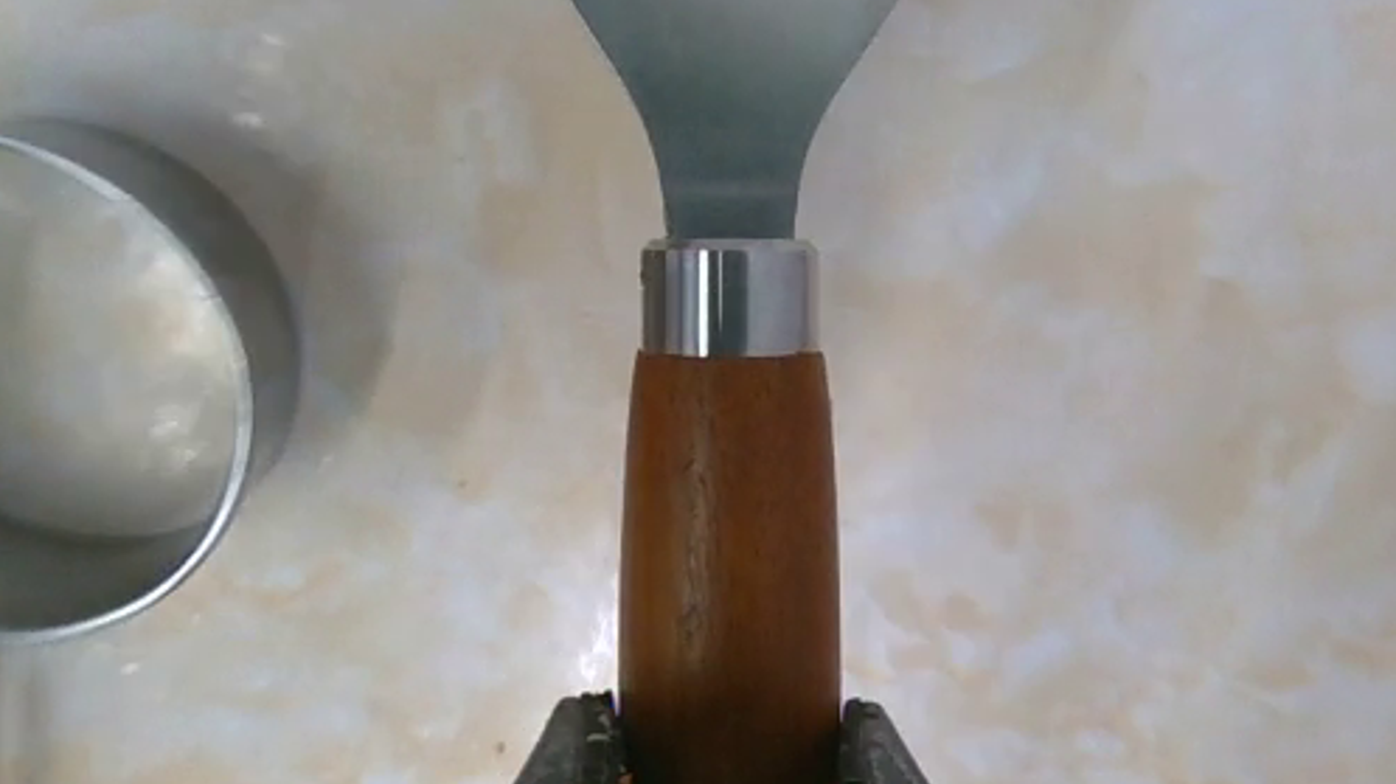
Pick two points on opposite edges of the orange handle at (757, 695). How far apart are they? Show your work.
Real size: about 2.4 cm
Edges: (622, 695), (838, 695)
Apparent size = 838 - 622 = 216 px
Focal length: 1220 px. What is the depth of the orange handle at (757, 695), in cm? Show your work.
Distance from the camera = focal length * real size / apparent size = 1220 * 2.4 / 216 = 13.6 cm
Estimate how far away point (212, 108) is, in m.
0.177
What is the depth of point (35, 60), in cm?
17.2
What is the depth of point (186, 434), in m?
0.194
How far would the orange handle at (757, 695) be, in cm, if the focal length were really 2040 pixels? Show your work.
Distance from the camera = focal length * real size / apparent size = 2040 * 2.4 / 216 = 22.7 cm
